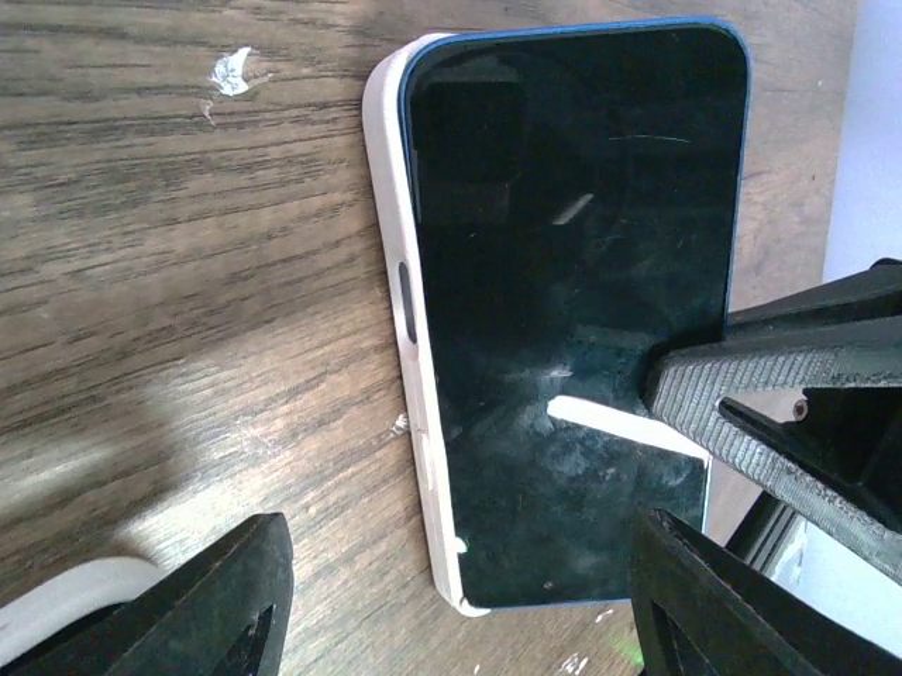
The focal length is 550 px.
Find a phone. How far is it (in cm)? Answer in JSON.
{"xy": [555, 165], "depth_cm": 11.7}
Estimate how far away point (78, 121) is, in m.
0.08
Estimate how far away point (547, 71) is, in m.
0.11
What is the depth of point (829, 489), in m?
0.12
